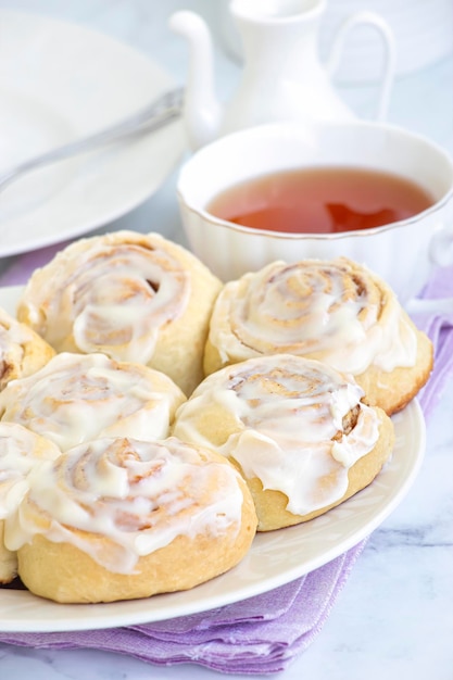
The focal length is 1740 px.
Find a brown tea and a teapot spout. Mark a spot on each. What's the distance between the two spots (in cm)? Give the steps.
Brown tea: at (322, 200), depth ~ 69.3 cm
Teapot spout: at (199, 79), depth ~ 74.8 cm
Difference in the image plane ~ 7.5 cm
Depth difference = 74.8 - 69.3 = 5.5 cm
Straight-line distance = sqrt(difference in the image plane**2 + depth difference**2) = sqrt(7.5**2 + 5.5**2) = 9.3 cm
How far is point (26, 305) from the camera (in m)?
0.633
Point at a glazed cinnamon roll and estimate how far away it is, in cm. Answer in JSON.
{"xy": [130, 520], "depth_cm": 52.7}
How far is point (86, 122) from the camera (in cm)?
83.6
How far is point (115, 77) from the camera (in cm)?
86.0
